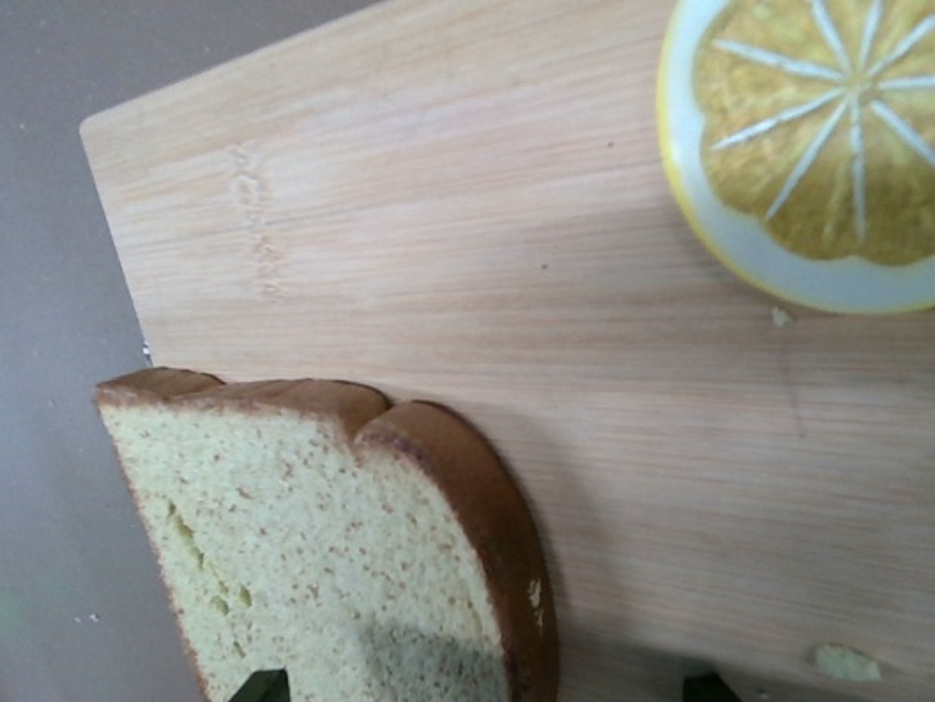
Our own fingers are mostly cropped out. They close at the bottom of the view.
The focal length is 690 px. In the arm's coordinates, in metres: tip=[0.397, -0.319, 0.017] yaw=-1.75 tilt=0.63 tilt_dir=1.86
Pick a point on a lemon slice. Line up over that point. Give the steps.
Lemon slice: pixel (872, 154)
Going straight down, the gripper lands at: (494, 675)
Gap right in the image ~ 0.064 m
Gap up in the image ~ 0.115 m
Image right, in the arm's axes = (cos(yaw), sin(yaw)) = (cos(-1.75), sin(-1.75)) = (-0.178, -0.984)
Image up, in the arm's axes = (-sin(yaw), cos(yaw)) = (0.984, -0.178)
Move = gap right * image right + gap up * image up = 0.064 * (-0.178, -0.984) + 0.115 * (0.984, -0.178) = (0.102, -0.083) m
Goal = tip + move = (0.397, -0.319) + (0.102, -0.083) = (0.499, -0.402) m
Distance to move = sqrt(0.102**2 + (-0.083)**2) = 0.132 m
Already lined up (within 0.02 m)? 0.132 >= 0.02, so no
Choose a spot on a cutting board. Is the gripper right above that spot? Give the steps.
Cutting board: pixel (412, 198)
Going straight down, the gripper lands at: (494, 675)
Gap right in the image ~ -0.019 m
Gap up in the image ~ 0.107 m
Image right, in the arm's axes = (cos(yaw), sin(yaw)) = (cos(-1.75), sin(-1.75)) = (-0.178, -0.984)
Image up, in the arm's axes = (-sin(yaw), cos(yaw)) = (0.984, -0.178)
Move = gap right * image right + gap up * image up = -0.019 * (-0.178, -0.984) + 0.107 * (0.984, -0.178) = (0.109, 0.000) m
Goal = tip + move = (0.397, -0.319) + (0.109, 0.000) = (0.506, -0.319) m
Distance to move = sqrt(0.109**2 + 0.000**2) = 0.109 m
Lined up (within 0.02 m)? 0.109 >= 0.02, so no
